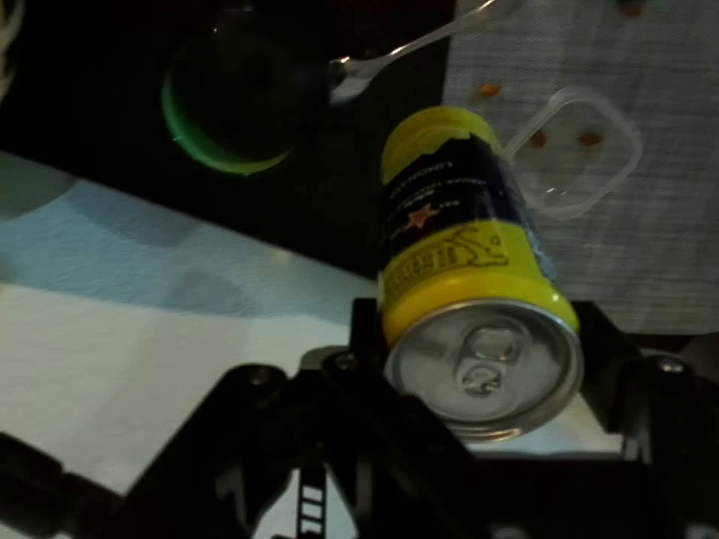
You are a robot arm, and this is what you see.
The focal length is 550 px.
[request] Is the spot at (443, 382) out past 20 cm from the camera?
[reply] no
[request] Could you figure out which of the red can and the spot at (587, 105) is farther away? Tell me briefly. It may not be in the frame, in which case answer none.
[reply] none
